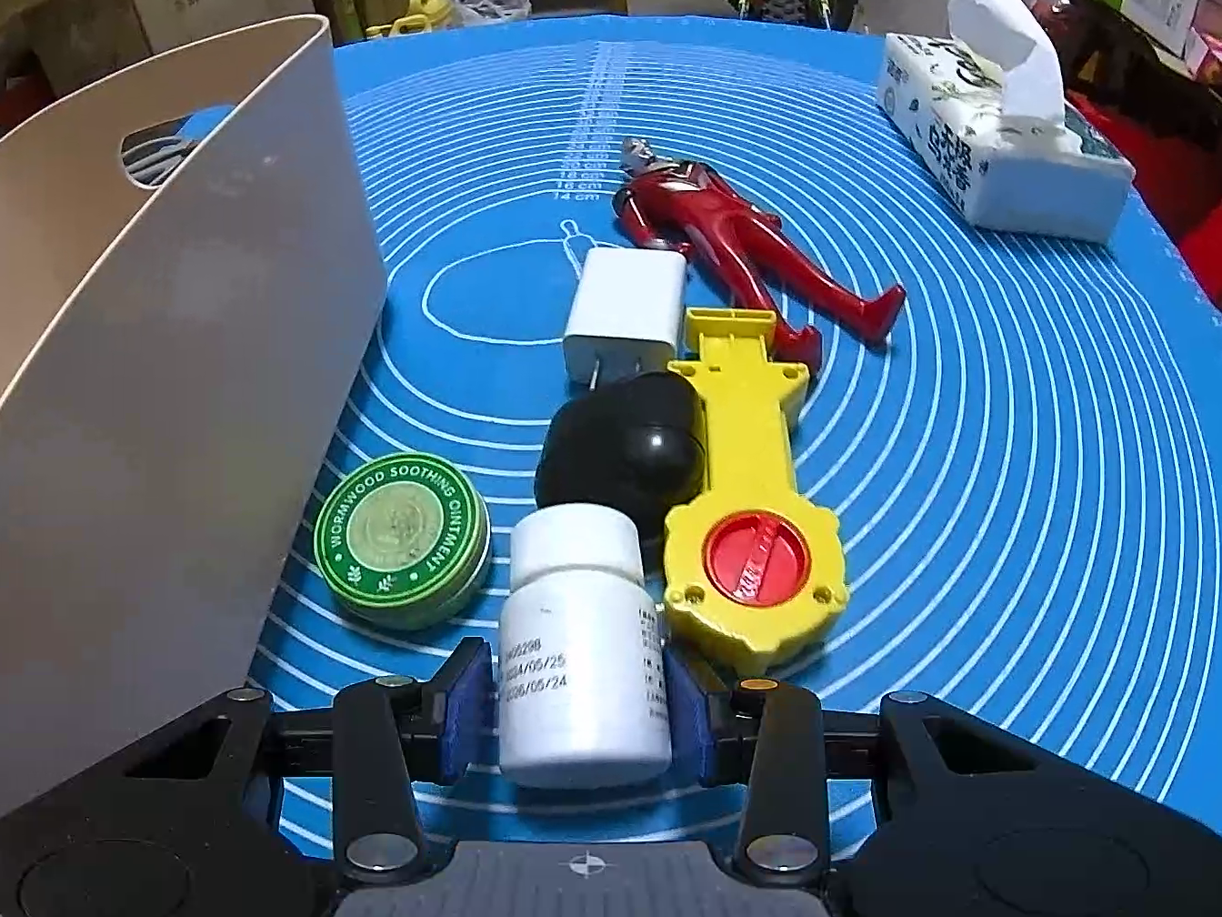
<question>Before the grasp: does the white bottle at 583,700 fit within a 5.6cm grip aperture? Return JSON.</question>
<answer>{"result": true}</answer>
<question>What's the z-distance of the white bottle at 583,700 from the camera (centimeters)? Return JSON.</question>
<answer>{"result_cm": 12.0}</answer>
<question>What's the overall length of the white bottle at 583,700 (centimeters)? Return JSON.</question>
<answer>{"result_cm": 5.9}</answer>
